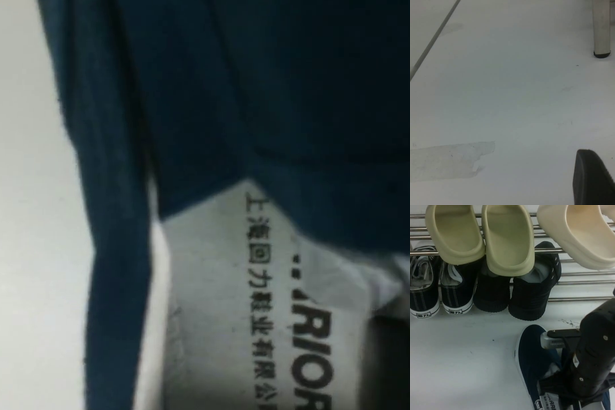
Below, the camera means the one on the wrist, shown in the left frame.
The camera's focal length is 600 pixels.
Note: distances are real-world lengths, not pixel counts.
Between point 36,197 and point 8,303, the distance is 3 cm.
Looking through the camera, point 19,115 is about 13 cm away.
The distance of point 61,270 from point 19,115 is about 4 cm.
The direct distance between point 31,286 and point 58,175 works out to 3 cm.
